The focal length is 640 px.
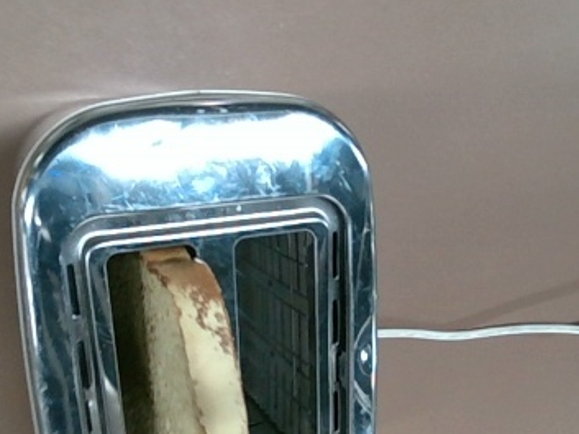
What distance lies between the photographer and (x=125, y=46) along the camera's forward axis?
39.9 centimetres

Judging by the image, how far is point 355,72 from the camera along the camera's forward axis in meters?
0.463

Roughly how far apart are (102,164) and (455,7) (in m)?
0.344

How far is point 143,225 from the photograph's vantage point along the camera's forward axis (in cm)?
23.8

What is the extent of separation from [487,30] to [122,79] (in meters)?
0.277

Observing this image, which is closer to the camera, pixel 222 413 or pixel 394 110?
pixel 222 413

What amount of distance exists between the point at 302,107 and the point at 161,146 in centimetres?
6.2

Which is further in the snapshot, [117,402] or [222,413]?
[117,402]

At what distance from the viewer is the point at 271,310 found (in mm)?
307

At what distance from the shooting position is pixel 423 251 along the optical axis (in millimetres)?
509

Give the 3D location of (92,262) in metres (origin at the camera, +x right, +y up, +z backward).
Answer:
(-0.074, -0.017, -0.234)

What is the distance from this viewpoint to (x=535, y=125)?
533 millimetres

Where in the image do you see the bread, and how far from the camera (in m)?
(181, 380), 0.230 m

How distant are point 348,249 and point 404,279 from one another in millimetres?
240

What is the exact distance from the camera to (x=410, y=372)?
0.524 metres

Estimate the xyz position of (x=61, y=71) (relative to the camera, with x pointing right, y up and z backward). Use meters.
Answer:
(-0.138, 0.088, -0.387)

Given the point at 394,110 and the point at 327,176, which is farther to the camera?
the point at 394,110

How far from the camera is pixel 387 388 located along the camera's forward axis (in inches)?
20.40
